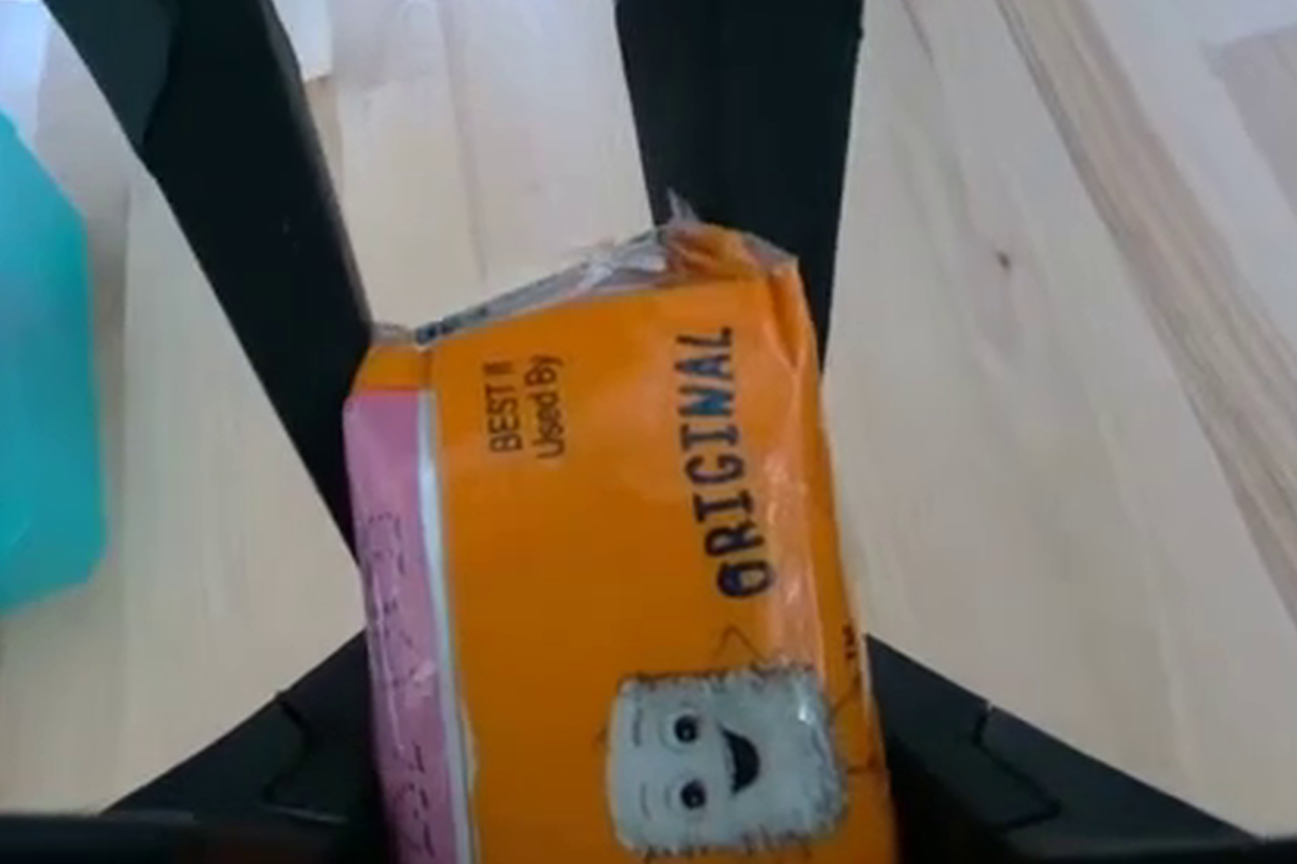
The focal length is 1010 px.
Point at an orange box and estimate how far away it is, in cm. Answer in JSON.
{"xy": [628, 731], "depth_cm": 6.1}
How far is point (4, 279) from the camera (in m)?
0.336
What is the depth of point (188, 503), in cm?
34.9
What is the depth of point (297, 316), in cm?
7.3
